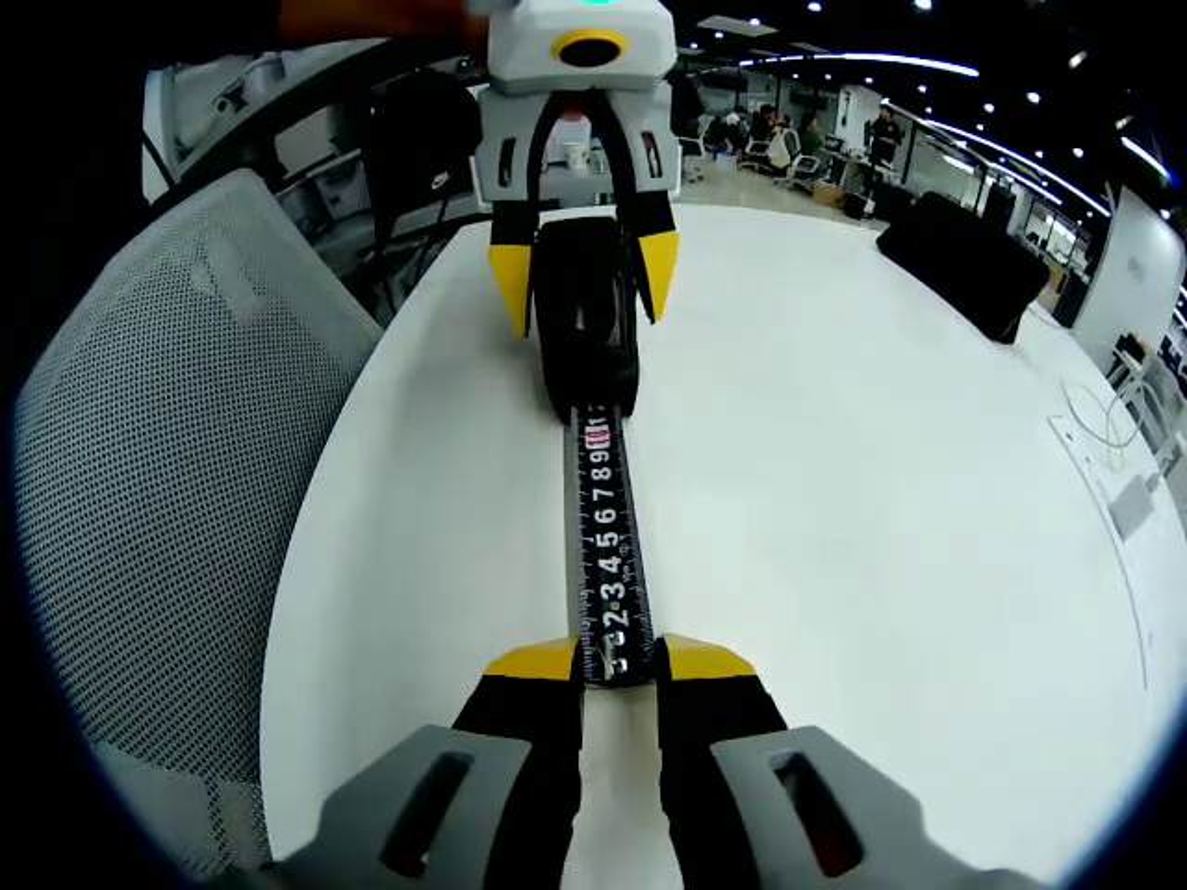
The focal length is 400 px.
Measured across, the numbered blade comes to 2 centimeters.
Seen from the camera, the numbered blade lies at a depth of 13 centimeters.
